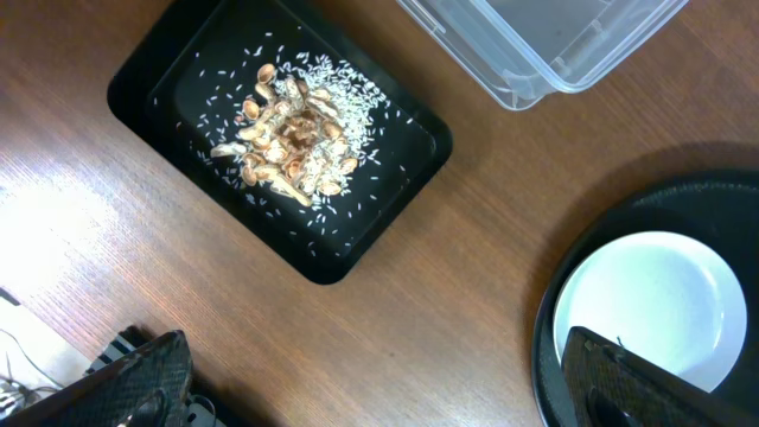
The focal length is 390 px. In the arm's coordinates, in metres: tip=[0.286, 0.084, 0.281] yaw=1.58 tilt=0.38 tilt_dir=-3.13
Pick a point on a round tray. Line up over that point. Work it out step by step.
Round tray: pixel (702, 206)
Where the gripper would land: (380, 227)
Offset right in the image ≈ 0.318 m
Offset up in the image ≈ 0.023 m
Image right, in the arm's axes = (cos(yaw), sin(yaw)) = (cos(1.58), sin(1.58)) = (-0.009, 1.000)
Image up, in the arm's axes = (-sin(yaw), cos(yaw)) = (-1.000, -0.009)
Move = offset right × image right + offset up × image up = 0.318 × (-0.009, 1.000) + 0.023 × (-1.000, -0.009) = (-0.026, 0.318) m
New position = tip + move = (0.286, 0.084) + (-0.026, 0.318) = (0.260, 0.402) m
Distance to move = √((-0.026)² + 0.318²) = 0.319 m
Lined up to begin with (within 0.02 m)? 0.319 ≥ 0.02, so no
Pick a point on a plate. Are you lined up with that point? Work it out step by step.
Plate: pixel (652, 292)
Where the gripper would land: (380, 227)
Offset right in the image ≈ 0.275 m
Offset up in the image ≈ -0.064 m
Image right, in the arm's axes = (cos(yaw), sin(yaw)) = (cos(1.58), sin(1.58)) = (-0.009, 1.000)
Image up, in the arm's axes = (-sin(yaw), cos(yaw)) = (-1.000, -0.009)
Move = offset right × image right + offset up × image up = 0.275 × (-0.009, 1.000) + (-0.064) × (-1.000, -0.009) = (0.062, 0.276) m
New position = tip + move = (0.286, 0.084) + (0.062, 0.276) = (0.348, 0.360) m
Distance to move = √(0.062² + 0.276²) = 0.283 m
Lined up (within 0.02 m)? 0.283 ≥ 0.02, so no
